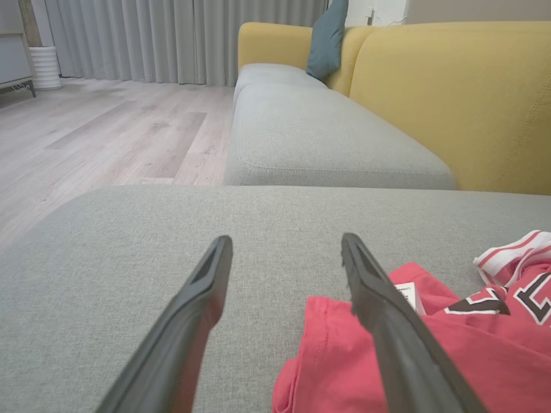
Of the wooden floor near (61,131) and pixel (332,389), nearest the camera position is pixel (332,389).
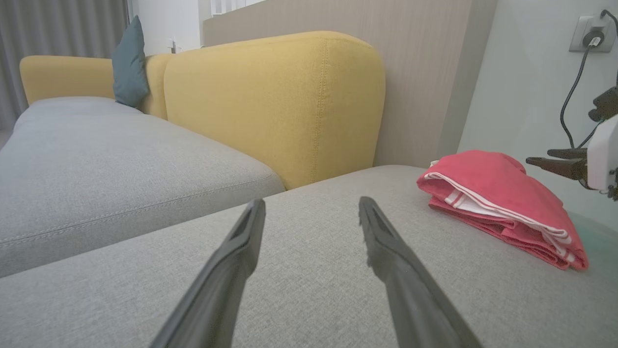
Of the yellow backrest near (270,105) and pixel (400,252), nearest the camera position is pixel (400,252).
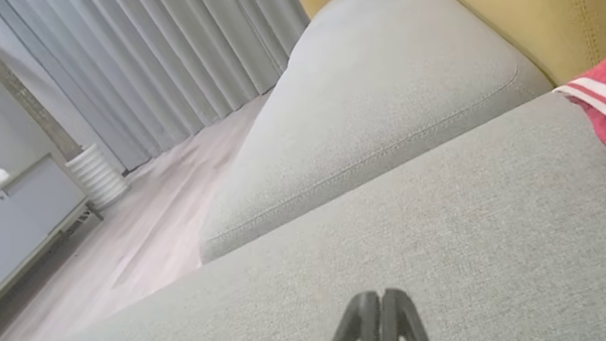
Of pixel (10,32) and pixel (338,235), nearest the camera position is pixel (338,235).
